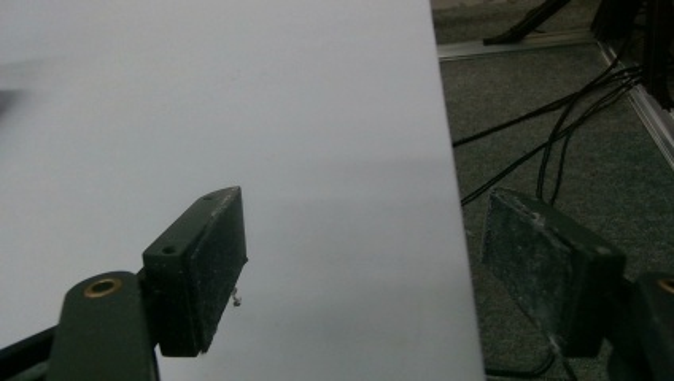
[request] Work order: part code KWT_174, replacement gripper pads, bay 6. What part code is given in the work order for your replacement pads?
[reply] The part code given is KWT_174.
[request] depth check: the spot at column 622, row 134 beyond the spot at column 449, row 219? Write 1 for yes and 0 for no.
[reply] 1
[request] Estimate depth: the spot at column 622, row 334. In cm, please.
[reply] 6.1 centimetres
[request] Checking: how far is the grey floor seen at column 515, row 89 from my camera right now (cm)?
[reply] 120.0 centimetres
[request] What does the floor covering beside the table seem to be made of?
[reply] It looks like a short-pile carpet.
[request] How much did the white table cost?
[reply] I can't tell what the table cost from a photo.
[request] What's the z-distance of the spot at column 501, row 137 from the camera (cm)?
[reply] 109.5 centimetres
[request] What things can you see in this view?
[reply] Gripper fingers, a white tabletop, black cables, carpeted floor, metal strips
